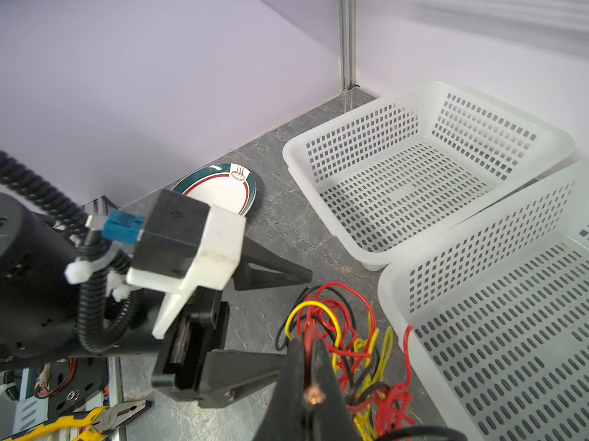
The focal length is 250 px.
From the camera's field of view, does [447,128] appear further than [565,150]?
Yes

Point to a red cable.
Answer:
(310, 335)

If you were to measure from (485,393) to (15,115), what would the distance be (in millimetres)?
795

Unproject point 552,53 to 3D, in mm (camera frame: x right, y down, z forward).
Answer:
(388, -237, 348)

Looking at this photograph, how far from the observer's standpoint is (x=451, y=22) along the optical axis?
0.442 metres

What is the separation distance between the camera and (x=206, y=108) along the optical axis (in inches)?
23.46

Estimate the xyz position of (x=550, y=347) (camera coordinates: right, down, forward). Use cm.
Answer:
(29.1, 13.5, 27.4)

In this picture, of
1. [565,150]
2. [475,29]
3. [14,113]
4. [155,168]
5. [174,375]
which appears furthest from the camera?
[155,168]

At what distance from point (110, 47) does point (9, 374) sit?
1.689 ft

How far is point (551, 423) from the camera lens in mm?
241

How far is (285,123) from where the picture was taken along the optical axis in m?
0.658

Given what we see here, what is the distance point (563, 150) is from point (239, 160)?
0.568m

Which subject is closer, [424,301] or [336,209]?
[424,301]

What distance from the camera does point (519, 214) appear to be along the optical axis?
0.286m

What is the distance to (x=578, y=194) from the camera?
304 mm

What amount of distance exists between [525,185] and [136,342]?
418 mm

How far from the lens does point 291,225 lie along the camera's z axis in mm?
456

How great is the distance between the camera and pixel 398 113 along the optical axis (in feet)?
1.537
